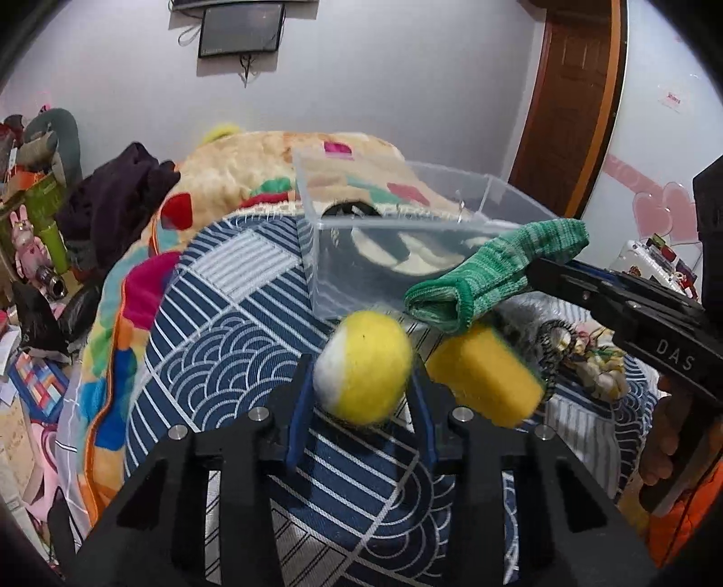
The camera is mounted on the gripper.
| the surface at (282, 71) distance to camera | 1026 mm |
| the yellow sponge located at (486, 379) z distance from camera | 125 mm |
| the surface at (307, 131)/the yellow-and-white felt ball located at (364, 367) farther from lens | the surface at (307, 131) |
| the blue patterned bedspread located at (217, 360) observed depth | 140 mm |
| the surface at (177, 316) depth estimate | 159 mm |
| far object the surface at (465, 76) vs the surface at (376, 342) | the surface at (465, 76) |
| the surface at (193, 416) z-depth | 112 mm |
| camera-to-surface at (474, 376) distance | 131 mm |
